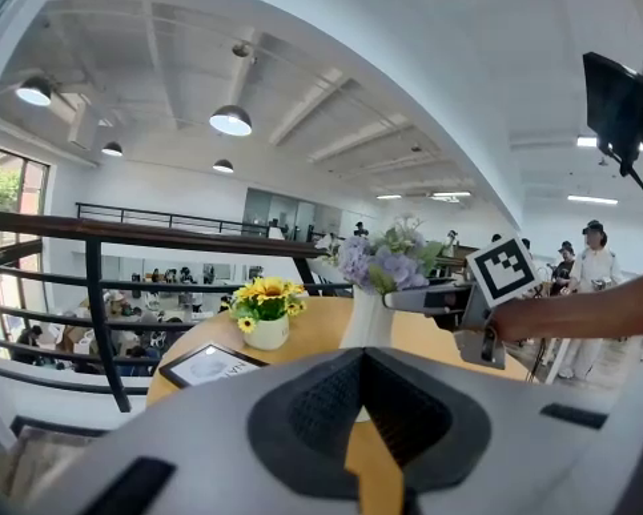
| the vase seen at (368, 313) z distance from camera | 0.27 metres |
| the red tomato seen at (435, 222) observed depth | not in the image |
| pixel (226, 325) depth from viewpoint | 0.56 metres |
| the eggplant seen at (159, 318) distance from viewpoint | not in frame |
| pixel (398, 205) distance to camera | 6.08 metres |
